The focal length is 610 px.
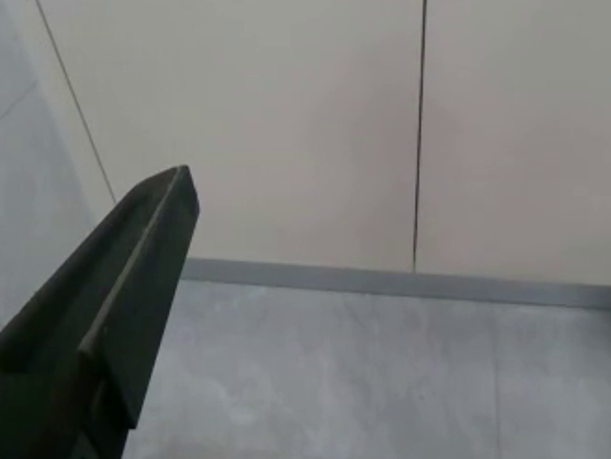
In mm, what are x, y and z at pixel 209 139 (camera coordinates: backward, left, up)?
(-755, 114, 110)

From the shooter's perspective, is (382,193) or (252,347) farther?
(252,347)

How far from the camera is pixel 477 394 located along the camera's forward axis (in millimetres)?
857

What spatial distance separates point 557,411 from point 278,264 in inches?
17.47

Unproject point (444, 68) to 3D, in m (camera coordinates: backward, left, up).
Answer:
(-0.627, -0.146, 0.170)

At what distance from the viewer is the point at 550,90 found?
61.9cm

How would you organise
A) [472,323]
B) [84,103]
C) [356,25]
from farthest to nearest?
[472,323]
[84,103]
[356,25]

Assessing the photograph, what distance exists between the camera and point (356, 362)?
92.1 cm

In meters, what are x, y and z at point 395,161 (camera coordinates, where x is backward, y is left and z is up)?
(-0.728, -0.109, 0.082)

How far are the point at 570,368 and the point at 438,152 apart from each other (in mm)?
406

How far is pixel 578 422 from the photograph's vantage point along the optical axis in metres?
0.807

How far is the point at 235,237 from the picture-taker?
0.870 metres

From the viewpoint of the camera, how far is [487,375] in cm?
87.6

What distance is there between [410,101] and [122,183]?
0.402 meters

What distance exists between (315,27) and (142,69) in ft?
0.685

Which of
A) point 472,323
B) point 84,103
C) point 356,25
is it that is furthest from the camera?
point 472,323

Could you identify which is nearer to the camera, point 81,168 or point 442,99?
point 442,99

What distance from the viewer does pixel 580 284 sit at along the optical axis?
0.886 metres

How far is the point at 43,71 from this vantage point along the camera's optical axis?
2.390ft

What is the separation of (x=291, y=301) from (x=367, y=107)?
426 millimetres

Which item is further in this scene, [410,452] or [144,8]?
[410,452]

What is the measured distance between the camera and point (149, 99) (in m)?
0.731

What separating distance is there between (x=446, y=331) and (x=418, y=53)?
47.7 cm
